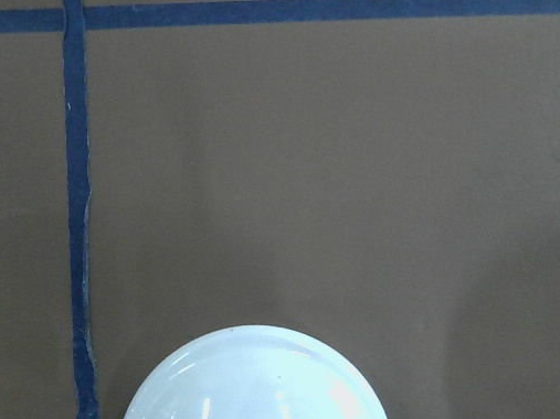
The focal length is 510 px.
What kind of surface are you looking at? It's a plain, flat grey-brown surface with blue strips across it.
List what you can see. A white round object, blue strips, grey-brown surface
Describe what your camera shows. I see a flat grey-brown surface with a blue strip running down the left side and another across the top. A shiny white round object, partly out of view, is at the bottom edge. The rest of the surface is empty, with some soft shadows.
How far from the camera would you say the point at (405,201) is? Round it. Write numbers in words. Twenty-one centimetres.
